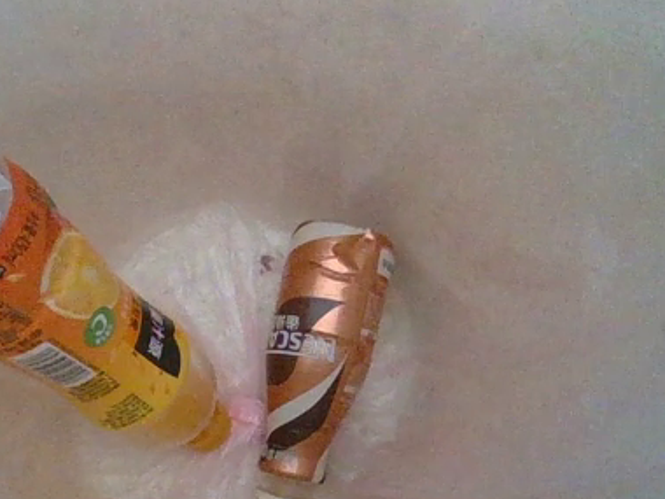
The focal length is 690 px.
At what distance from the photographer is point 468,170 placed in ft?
0.89

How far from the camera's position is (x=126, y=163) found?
36.2 cm

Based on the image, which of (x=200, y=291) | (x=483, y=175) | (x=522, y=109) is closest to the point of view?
(x=522, y=109)

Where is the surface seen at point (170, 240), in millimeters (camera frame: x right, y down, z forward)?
(-103, -5, 427)

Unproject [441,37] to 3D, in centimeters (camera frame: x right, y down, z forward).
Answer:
(3.6, -7.1, 24.5)

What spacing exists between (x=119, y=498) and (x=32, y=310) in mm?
185

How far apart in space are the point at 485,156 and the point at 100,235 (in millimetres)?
241

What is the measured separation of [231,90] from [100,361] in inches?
5.62

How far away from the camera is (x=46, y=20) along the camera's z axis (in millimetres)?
260

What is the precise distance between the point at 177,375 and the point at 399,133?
14.1 centimetres

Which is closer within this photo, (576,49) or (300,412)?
(576,49)

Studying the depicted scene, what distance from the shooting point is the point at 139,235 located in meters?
0.42

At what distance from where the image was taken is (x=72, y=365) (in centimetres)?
25.1

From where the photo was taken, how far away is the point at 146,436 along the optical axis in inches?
12.33

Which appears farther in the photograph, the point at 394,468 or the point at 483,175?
the point at 394,468

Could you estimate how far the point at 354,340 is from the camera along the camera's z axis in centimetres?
35.3

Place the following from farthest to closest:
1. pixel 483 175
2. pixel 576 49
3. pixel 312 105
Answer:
1. pixel 312 105
2. pixel 483 175
3. pixel 576 49

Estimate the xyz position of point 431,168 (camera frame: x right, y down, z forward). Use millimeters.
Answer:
(40, -33, 294)

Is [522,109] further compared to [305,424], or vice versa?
[305,424]

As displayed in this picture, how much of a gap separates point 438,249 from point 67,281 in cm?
16.2

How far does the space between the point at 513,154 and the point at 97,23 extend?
6.65 inches

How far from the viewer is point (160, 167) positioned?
374 millimetres

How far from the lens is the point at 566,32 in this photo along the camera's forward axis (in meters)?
0.20
